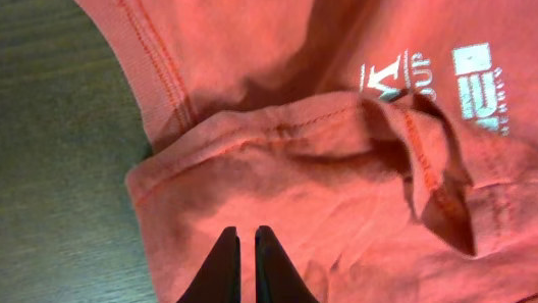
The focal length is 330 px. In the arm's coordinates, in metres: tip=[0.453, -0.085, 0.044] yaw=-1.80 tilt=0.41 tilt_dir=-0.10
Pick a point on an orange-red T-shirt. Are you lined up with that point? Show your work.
Orange-red T-shirt: pixel (277, 39)
Going straight down, the gripper lands at: (254, 204)
Offset right in the picture ≈ 0.009 m
Offset up in the picture ≈ 0.068 m
Picture right, in the arm's axes = (cos(yaw), sin(yaw)) = (cos(-1.80), sin(-1.80)) = (-0.227, -0.974)
Picture up, in the arm's axes = (-sin(yaw), cos(yaw)) = (0.974, -0.227)
Move = offset right × picture right + offset up × picture up = 0.009 × (-0.227, -0.974) + 0.068 × (0.974, -0.227) = (0.064, -0.024) m
New position = tip + move = (0.453, -0.085) + (0.064, -0.024) = (0.517, -0.109) m
Distance to move = √(0.064² + (-0.024)²) = 0.068 m
Lined up (within 0.02 m)? 0.068 ≥ 0.02, so no
